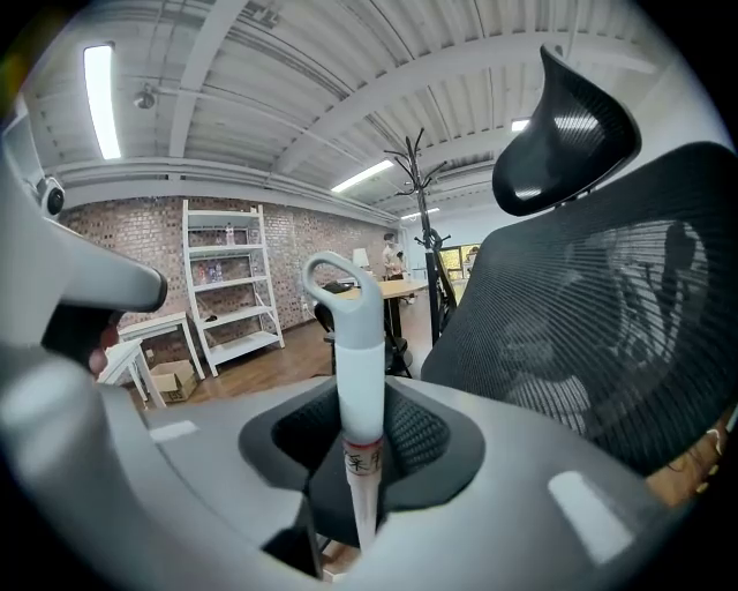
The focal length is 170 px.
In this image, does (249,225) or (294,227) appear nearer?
(249,225)

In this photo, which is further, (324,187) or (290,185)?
(324,187)

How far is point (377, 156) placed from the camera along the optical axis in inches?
108.61

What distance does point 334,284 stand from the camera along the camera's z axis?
1.574 meters

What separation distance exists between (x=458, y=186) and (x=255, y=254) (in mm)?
4375

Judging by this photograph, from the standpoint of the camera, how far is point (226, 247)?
1659 millimetres

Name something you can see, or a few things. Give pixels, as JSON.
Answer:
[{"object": "broom", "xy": [355, 381]}]

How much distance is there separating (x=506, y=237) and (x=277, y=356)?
7.872ft

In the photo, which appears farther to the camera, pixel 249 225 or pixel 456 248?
pixel 456 248

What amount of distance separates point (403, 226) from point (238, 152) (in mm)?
4442

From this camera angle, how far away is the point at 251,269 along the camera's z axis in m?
2.409

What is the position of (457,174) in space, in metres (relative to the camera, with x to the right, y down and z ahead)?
(1.905, -2.448, 3.013)

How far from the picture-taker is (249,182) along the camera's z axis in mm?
2098

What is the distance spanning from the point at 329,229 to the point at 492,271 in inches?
154.72

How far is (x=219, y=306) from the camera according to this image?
2.028 meters

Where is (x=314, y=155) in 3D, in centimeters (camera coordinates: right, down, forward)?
(-87.7, -228.3, 241.7)

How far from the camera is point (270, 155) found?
211.4cm

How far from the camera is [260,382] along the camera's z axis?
1.423 meters
